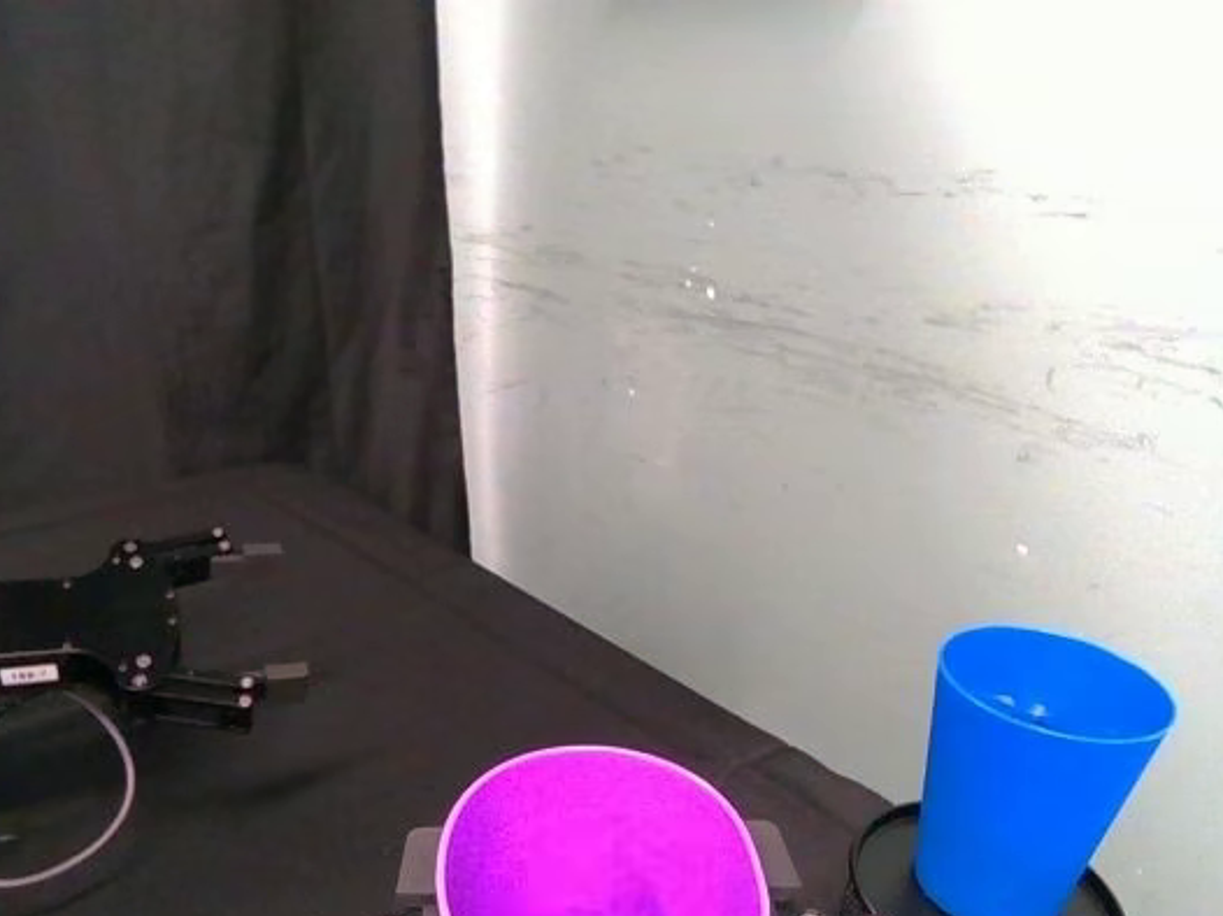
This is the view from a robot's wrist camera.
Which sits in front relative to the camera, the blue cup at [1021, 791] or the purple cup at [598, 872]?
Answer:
the purple cup
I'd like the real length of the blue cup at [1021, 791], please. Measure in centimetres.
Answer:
9.5 centimetres
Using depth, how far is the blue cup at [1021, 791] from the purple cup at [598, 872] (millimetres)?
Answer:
149 millimetres
